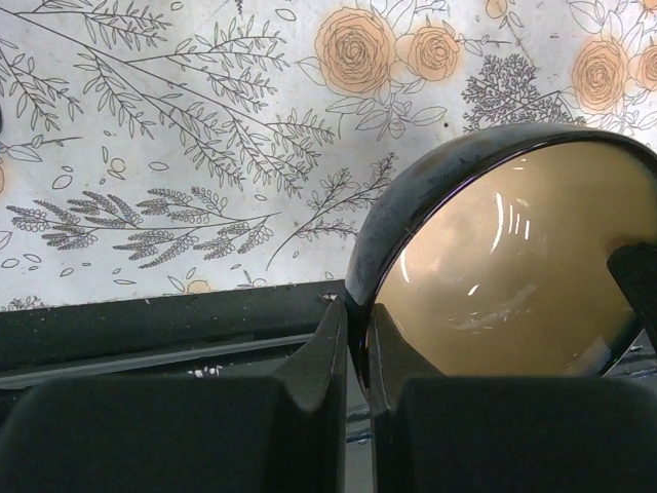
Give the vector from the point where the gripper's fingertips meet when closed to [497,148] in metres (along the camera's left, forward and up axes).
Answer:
(-0.033, -0.035, 0.046)

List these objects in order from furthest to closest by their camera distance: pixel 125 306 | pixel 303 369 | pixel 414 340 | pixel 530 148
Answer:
pixel 125 306, pixel 414 340, pixel 530 148, pixel 303 369

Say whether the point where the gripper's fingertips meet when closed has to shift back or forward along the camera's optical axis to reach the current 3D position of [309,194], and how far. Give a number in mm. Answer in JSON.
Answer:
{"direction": "forward", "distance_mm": 74}

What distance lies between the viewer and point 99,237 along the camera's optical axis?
208 millimetres

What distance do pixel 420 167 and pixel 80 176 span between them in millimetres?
153

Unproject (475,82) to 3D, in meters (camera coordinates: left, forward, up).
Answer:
(-0.078, 0.227, 0.087)

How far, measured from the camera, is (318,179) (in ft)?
0.729

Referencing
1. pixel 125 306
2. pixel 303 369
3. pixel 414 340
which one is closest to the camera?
pixel 303 369

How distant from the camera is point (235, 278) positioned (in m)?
0.225

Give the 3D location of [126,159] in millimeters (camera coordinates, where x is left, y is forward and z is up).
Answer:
(88, 203, 38)

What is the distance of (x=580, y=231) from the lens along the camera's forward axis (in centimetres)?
16.9

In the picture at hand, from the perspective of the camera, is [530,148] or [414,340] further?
[414,340]

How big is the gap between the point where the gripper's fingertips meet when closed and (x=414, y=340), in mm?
41

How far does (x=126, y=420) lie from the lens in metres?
0.033

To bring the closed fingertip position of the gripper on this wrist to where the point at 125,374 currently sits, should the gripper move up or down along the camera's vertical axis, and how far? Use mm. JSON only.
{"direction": "down", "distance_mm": 43}

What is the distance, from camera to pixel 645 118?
0.254 meters

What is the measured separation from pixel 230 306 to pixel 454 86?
0.533 ft

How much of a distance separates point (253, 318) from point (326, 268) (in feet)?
0.153

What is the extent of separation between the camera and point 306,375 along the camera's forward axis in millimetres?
84

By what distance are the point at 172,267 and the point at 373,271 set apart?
130 mm

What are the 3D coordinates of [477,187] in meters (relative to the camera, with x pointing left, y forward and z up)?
(-0.061, 0.176, 0.024)

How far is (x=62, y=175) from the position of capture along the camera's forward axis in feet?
0.655

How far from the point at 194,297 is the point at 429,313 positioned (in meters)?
0.117

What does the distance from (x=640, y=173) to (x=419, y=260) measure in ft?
0.283

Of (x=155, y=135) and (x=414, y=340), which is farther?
(x=155, y=135)

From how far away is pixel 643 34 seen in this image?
0.241 m
